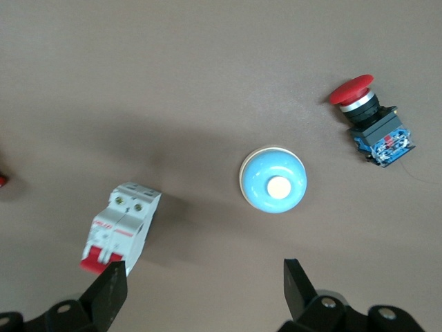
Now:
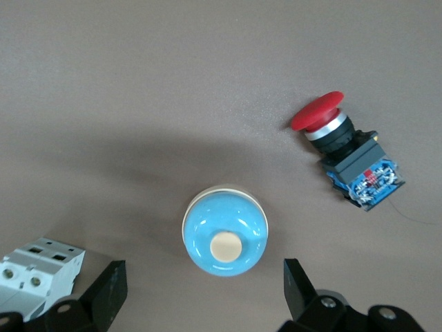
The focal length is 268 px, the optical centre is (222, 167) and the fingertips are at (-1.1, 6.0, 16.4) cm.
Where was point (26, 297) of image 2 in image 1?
[132, 218]
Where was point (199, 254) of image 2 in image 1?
[256, 195]
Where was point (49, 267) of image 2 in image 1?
[145, 199]
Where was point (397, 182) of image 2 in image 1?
[409, 146]
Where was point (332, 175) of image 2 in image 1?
[359, 139]
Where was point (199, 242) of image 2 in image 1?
[257, 185]
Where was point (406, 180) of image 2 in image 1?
[416, 144]
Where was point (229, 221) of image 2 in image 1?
[281, 169]
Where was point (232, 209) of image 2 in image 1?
[282, 161]
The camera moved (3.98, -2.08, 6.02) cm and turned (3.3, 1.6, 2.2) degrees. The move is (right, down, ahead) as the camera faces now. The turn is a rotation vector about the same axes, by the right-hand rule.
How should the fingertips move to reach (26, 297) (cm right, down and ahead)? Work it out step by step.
In image 1: (132, 218)
Lens distortion: small
Corrected for the turn = (132, 218) rotated by (-3.3, -1.6, -2.2) degrees = (125, 238)
Shift in x = 125 − 26 = 99 px
Pixels from centre = 125 − 222 = -97 px
Depth = (focal length × move right − pixels from centre × move ahead) / shift = (268 × 3.98 − (-97) × 6.02) / 99 = (1066.64 − (-583.94)) / 99 = 1650.58 / 99 = 16.7 cm
Right of the camera = (x − centre x) × depth / focal length = (26 − 222) × 16.7 / 268 = -12.2 cm
Down from the camera = (y − centre y) × depth / focal length = (297 − 167) × 16.7 / 268 = 8.1 cm
From the fingertips = (right, down, depth) − fingertips = (-12.2, 8.1, 16.7) − (-1.1, 6.0, 16.4) = (-11.1, 2.1, 0.3) cm
Between the fingers? no
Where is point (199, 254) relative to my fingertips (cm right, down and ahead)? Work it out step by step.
In image 1: (256, 195)
Lens distortion: small
Corrected for the turn = (256, 195) rotated by (-3.3, -1.6, -2.2) degrees = (250, 209)
Shift in x = 250 − 199 = 51 px
Pixels from centre = 250 − 222 = 28 px
Depth = (focal length × move right − pixels from centre × move ahead) / shift = (268 × 3.98 − 28 × 6.02) / 51 = (1066.64 − 168.56) / 51 = 898.08 / 51 = 17.6 cm
Right of the camera = (x − centre x) × depth / focal length = (199 − 222) × 17.6 / 268 = -1.5 cm
Down from the camera = (y − centre y) × depth / focal length = (254 − 167) × 17.6 / 268 = 5.7 cm
From the fingertips = (right, down, depth) − fingertips = (-1.5, 5.7, 17.6) − (-1.1, 6.0, 16.4) = (-0.4, -0.3, 1.2) cm
Between the fingers? maybe
